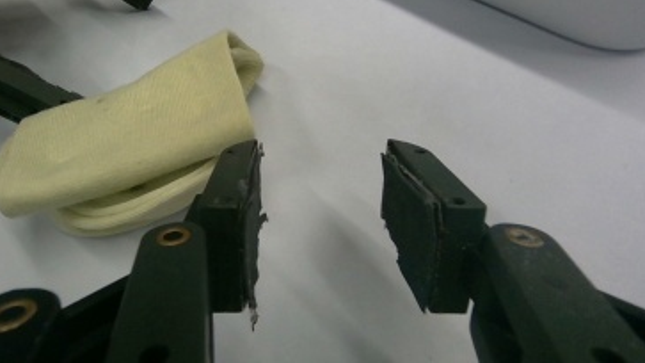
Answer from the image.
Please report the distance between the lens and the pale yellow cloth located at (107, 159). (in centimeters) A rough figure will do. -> 12cm
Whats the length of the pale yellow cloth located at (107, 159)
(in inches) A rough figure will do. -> 3in
